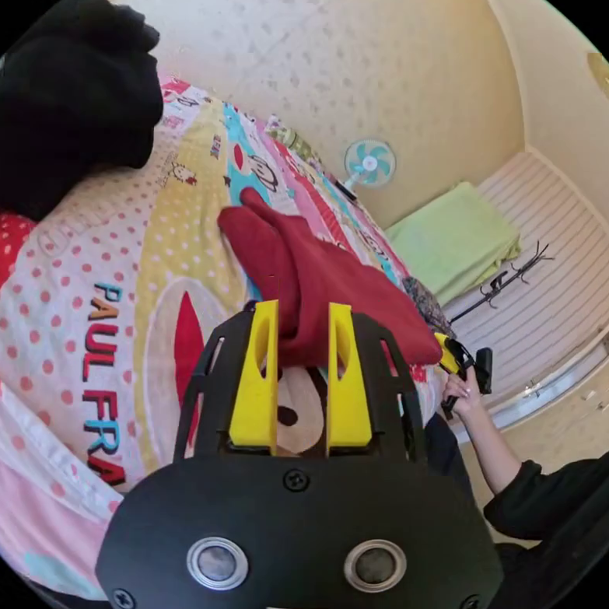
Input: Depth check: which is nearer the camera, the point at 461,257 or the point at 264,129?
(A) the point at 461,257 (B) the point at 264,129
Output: B
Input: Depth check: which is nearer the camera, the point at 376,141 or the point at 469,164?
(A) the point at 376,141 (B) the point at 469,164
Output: A
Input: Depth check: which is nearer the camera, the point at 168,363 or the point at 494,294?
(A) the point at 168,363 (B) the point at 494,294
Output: A
